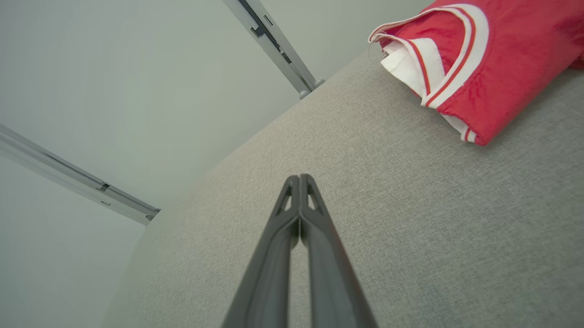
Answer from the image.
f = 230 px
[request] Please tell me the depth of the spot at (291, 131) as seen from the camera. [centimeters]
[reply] about 39.8 centimeters
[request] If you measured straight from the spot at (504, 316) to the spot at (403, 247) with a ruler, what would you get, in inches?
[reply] about 2.7 inches
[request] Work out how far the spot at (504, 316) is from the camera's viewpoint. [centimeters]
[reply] about 12.8 centimeters
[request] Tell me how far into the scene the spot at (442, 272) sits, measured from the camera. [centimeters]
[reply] about 15.7 centimeters
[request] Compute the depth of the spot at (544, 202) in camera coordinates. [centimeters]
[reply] about 14.0 centimeters
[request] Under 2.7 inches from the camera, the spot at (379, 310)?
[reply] nope
